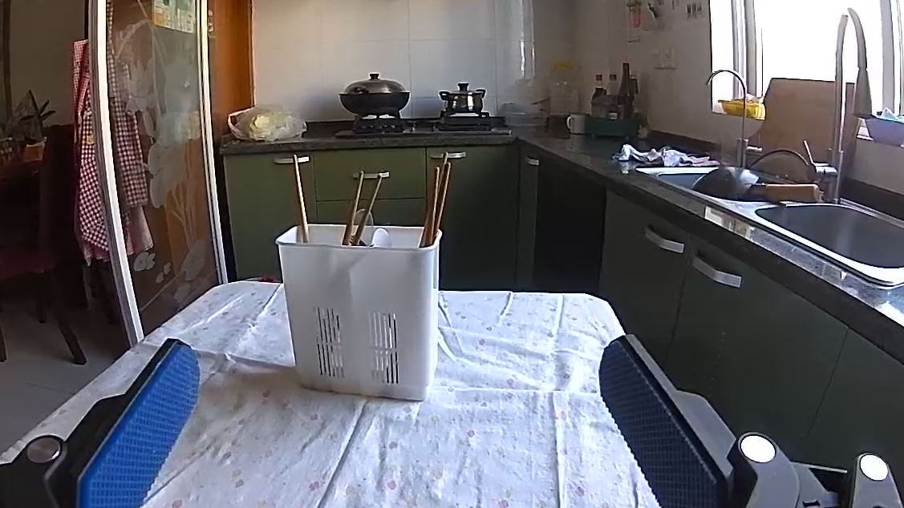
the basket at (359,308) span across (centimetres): 14
